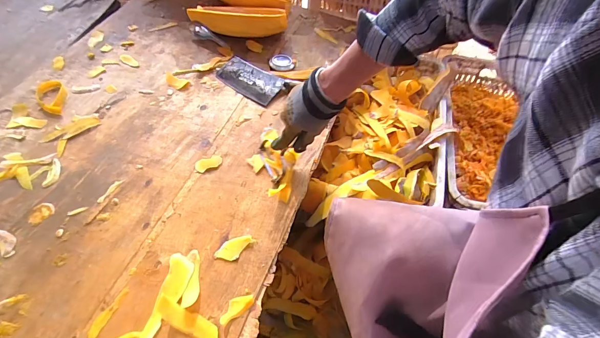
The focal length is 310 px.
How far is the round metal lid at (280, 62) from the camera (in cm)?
76.3
